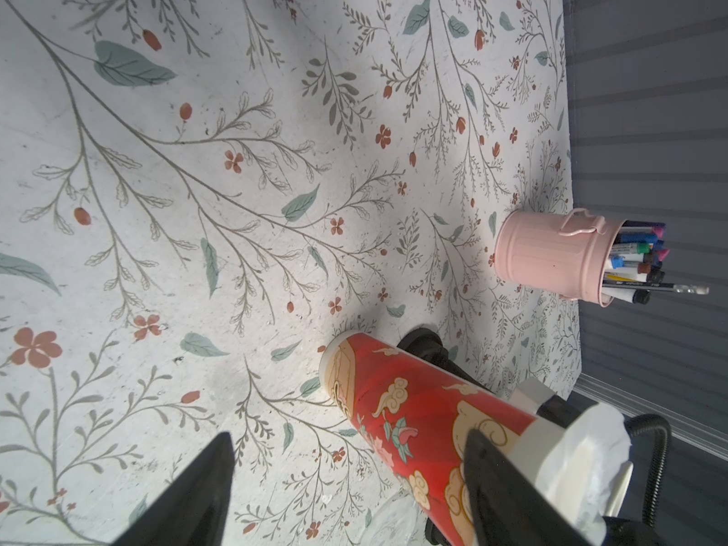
How far back from the lens is the counter at pixel [98, 236]?
A) 0.591 meters B) 0.294 meters C) 0.073 meters D) 0.146 meters
=> D
I need to know which of the spot at [28, 273] and the spot at [219, 355] is farther from the camera.
A) the spot at [28, 273] B) the spot at [219, 355]
=> B
In three-dimensional space, how far apart are the spot at [134, 371] and the counter at pixel [98, 236]?
A) 0.018 meters B) 0.074 meters C) 0.036 meters
=> B
Which sits closer to the camera, the spot at [134, 371] or the spot at [61, 24], in this frame?
A) the spot at [61, 24] B) the spot at [134, 371]
=> A
Is the spot at [173, 490] more than 0.03 meters from where the picture was taken?
A) No B) Yes
=> B
